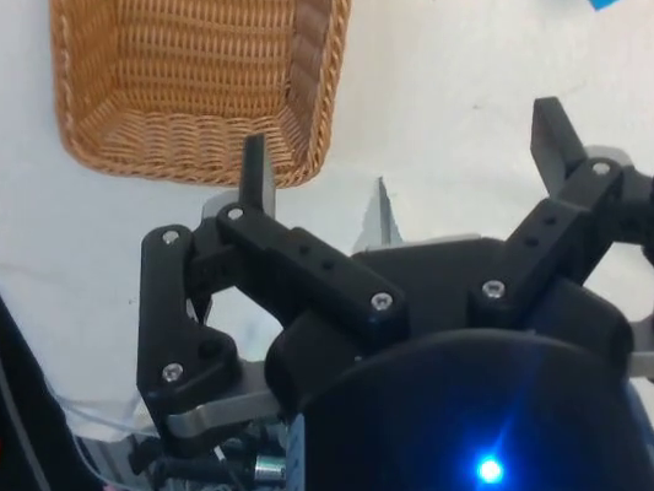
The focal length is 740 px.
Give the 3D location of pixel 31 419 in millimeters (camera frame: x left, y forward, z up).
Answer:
(418, 1053, -245)

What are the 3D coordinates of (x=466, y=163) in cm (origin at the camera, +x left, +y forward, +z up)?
(-11.9, 64.0, 7.0)

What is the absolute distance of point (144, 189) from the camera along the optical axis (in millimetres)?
643

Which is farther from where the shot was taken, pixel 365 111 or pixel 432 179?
pixel 432 179

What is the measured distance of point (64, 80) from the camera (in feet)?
1.64

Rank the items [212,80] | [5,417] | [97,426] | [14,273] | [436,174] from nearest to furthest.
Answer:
1. [212,80]
2. [436,174]
3. [14,273]
4. [97,426]
5. [5,417]

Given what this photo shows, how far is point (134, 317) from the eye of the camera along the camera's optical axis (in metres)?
0.76

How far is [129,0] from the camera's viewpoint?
51.1 centimetres

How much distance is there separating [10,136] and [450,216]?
1.251 feet

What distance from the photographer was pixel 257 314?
0.76 metres

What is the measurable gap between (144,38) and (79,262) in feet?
0.84

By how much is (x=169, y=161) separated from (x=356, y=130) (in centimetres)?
15.5

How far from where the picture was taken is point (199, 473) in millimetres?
920

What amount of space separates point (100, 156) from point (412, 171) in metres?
0.26

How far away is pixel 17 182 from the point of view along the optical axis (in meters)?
0.63

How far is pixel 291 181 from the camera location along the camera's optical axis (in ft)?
1.83

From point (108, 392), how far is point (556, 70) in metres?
0.58

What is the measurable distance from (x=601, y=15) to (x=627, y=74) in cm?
5.9

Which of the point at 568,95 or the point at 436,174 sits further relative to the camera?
the point at 436,174

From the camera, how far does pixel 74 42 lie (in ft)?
1.59

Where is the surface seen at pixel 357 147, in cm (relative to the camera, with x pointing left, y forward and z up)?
(-2.6, 62.3, 8.2)

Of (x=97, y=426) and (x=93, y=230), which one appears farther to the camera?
(x=97, y=426)

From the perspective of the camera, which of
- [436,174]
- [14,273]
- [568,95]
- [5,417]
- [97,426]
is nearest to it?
[568,95]
